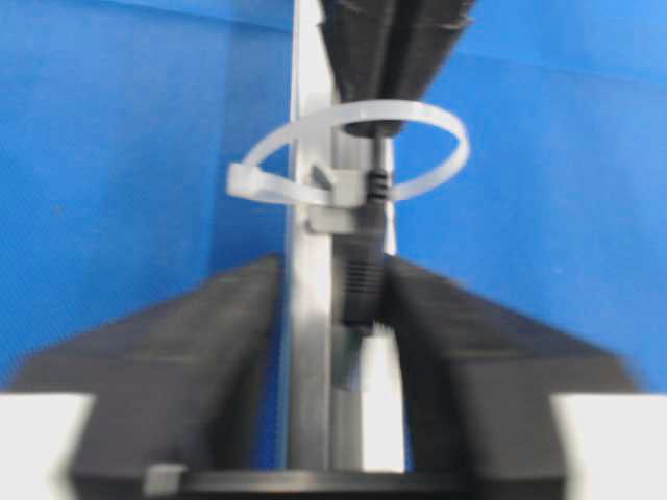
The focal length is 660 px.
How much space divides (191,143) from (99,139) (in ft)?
0.098

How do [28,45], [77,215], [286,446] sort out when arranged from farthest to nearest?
[28,45] → [77,215] → [286,446]

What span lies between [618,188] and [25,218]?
206 millimetres

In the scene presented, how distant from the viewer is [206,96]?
9.19 inches

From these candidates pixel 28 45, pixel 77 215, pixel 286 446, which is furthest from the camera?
pixel 28 45

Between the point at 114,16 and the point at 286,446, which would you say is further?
the point at 114,16

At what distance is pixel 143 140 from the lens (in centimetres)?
22.1

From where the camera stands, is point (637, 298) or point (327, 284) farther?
point (637, 298)

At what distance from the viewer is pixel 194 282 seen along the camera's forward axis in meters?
0.202

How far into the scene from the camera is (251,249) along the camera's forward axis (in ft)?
0.688

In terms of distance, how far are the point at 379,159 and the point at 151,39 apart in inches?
4.46

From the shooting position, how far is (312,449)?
160 mm

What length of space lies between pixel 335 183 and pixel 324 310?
35 mm

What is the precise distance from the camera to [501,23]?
0.274m

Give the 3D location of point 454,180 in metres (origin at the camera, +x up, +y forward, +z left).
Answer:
(0.023, 0.235, -0.047)

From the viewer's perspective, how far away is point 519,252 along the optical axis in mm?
226

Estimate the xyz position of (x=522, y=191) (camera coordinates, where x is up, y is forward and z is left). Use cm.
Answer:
(2.0, 23.8, -7.2)

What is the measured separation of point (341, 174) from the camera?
184 mm

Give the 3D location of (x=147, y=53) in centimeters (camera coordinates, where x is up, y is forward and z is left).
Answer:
(6.9, 23.8, 6.2)

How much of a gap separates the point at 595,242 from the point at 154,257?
151 mm

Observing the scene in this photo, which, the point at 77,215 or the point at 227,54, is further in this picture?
the point at 227,54

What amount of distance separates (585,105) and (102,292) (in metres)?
0.194

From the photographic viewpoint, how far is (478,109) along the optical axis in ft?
0.825
